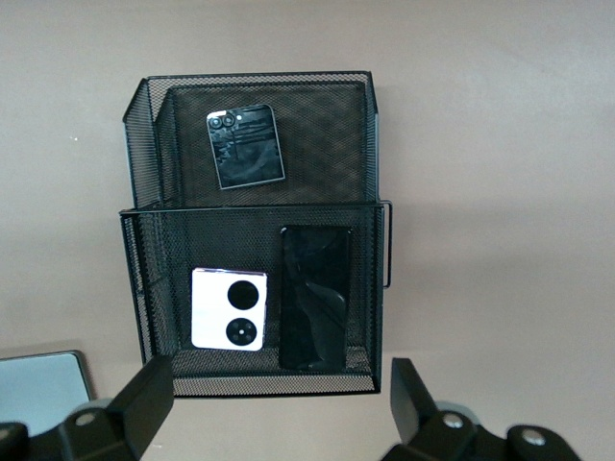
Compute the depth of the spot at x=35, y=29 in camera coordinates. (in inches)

Roughly 18 inches.

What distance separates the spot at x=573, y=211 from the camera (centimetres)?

Around 50 centimetres.

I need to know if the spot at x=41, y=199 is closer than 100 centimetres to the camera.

Yes

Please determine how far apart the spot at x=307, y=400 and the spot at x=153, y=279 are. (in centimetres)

Around 31 centimetres.

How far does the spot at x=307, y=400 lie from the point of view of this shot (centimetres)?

About 56 centimetres from the camera.

